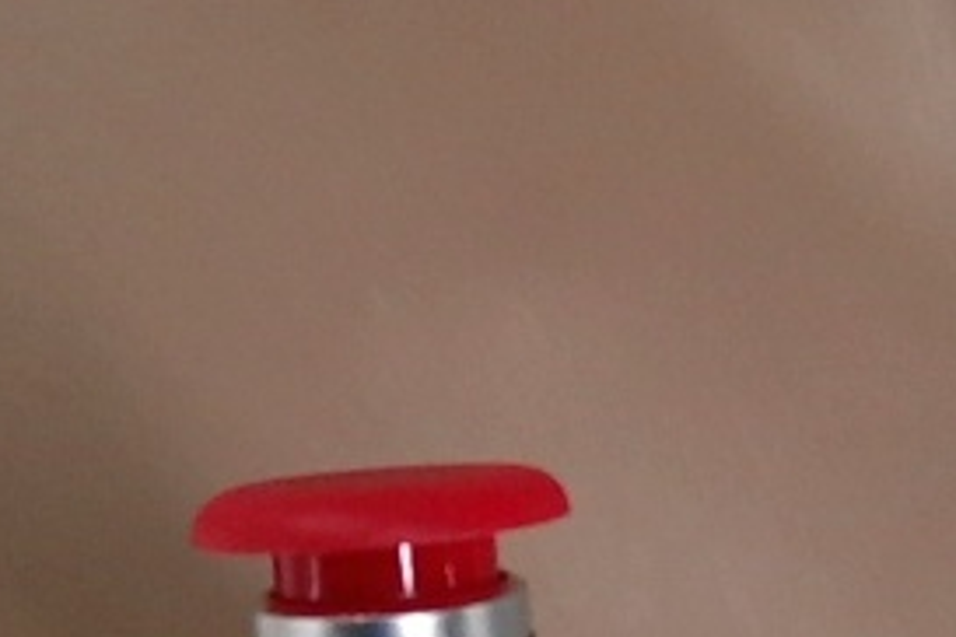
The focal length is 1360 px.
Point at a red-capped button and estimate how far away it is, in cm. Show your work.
Location: (383, 540)
Endpoints: (377, 472), (389, 611)
Size in pixels = sqrt((389 - 377)^2 + (611 - 472)^2) = 140 px
Actual size: about 1.4 cm
Distance = focal length * actual size / size in pixels = 1360 * 1.4 / 140 = 13.6 cm
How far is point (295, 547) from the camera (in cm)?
13.4
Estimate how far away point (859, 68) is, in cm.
44.9
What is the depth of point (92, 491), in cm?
42.2
